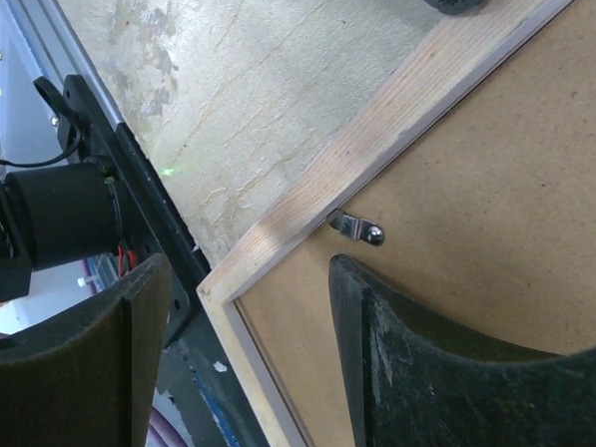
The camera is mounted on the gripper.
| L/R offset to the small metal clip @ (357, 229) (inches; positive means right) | 1.4 |
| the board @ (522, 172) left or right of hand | right |
